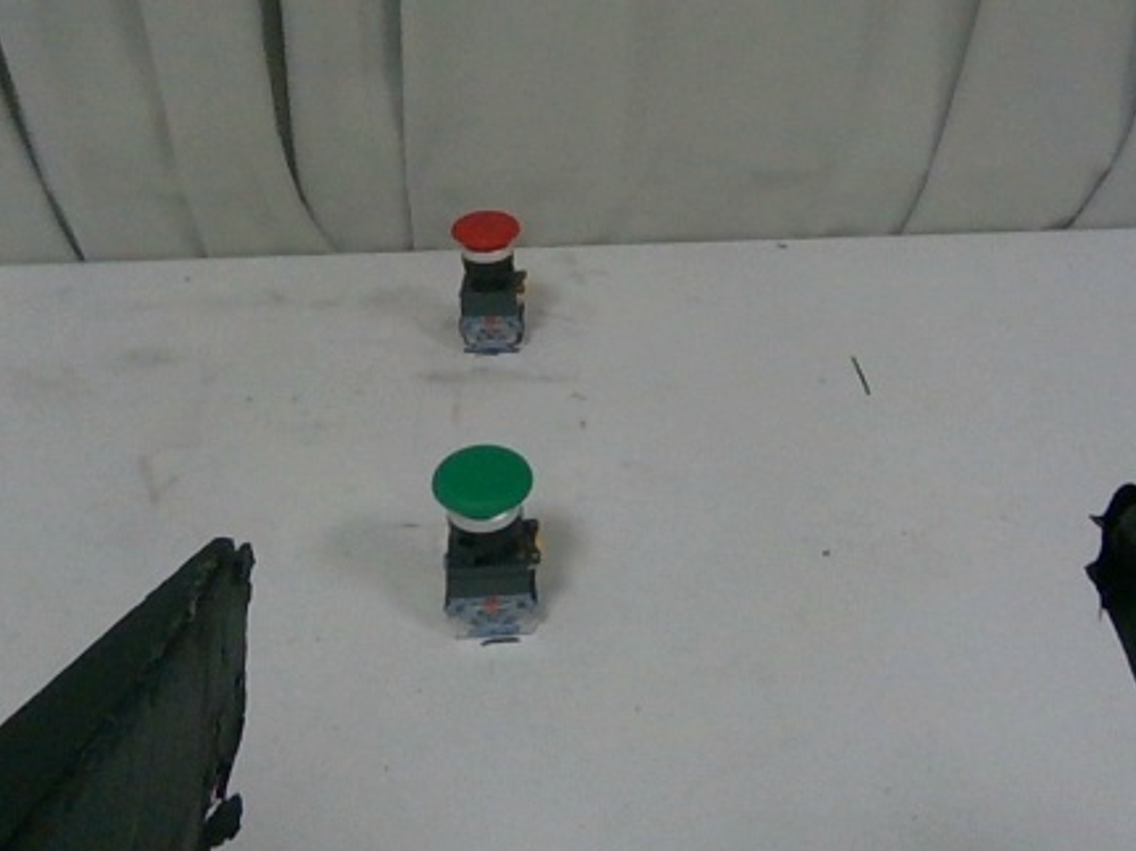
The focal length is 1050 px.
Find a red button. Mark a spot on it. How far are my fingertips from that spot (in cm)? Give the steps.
Where the fingertips would meet: at (631, 543), depth ≈ 10.0 cm
Red button: at (481, 230), depth ≈ 57.3 cm
Ahead = object depth − fingertip depth = 57.3 − 10.0 = 47.3 cm
Right of the fingertips ≈ -4.5 cm
Down from the fingertips ≈ -6.5 cm
Straight-line distance = √(ahead² + right² + down²) = √(47.3² + (-4.5)² + (-6.5)²) = 48.0 cm
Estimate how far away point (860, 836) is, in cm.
34.9
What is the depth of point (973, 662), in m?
0.408
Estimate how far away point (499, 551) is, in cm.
39.3
